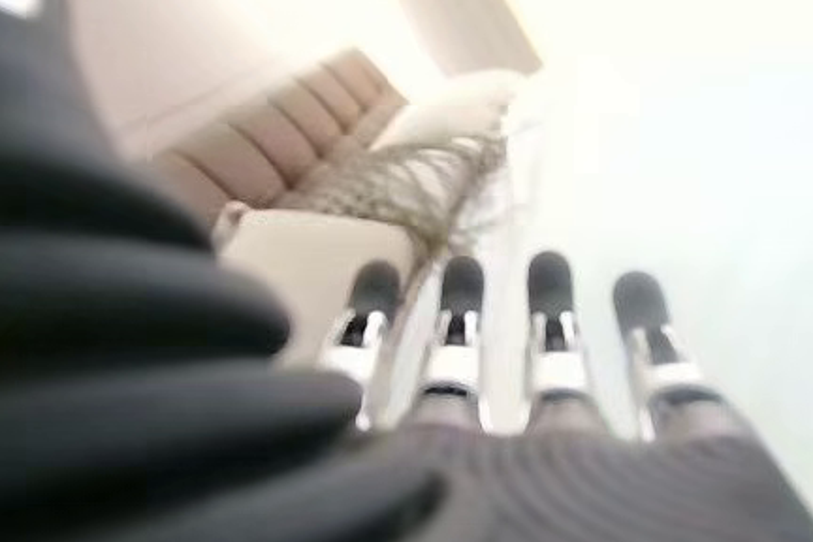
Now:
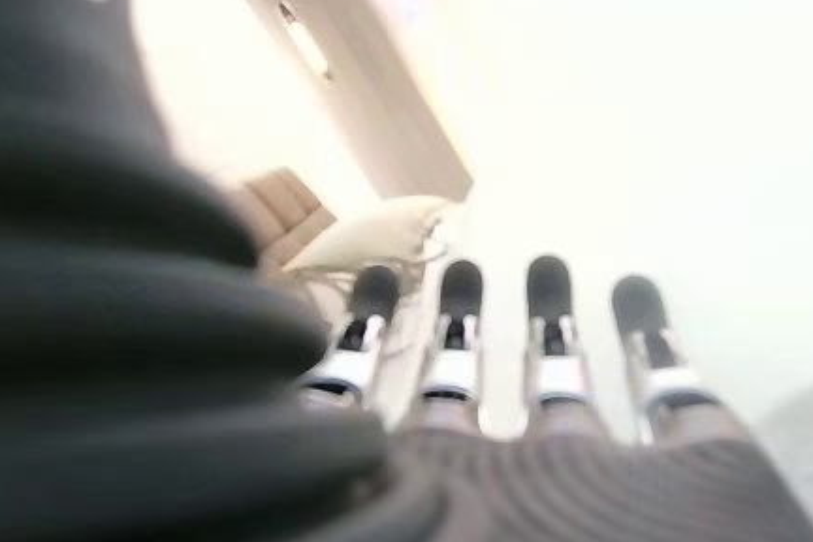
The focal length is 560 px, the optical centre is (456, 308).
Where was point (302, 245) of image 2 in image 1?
[380, 131]
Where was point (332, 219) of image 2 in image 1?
[403, 101]
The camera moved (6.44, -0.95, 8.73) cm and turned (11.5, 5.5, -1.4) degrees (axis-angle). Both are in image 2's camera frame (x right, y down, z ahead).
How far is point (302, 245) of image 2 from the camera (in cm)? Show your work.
In image 1: (380, 131)
Lens distortion: small
Corrected for the turn = (380, 131) rotated by (-11.5, -5.5, 1.4) degrees = (332, 244)
Shift in x = 332 - 302 = 30 px
Pixels from centre = 332 - 456 = -124 px
Depth = (focal length × move right - pixels from centre × move ahead) / shift = (560 × 6.44 - (-124) × 8.73) / 30 = (3606.4 - (-1082.52)) / 30 = 4688.92 / 30 = 156.3 cm
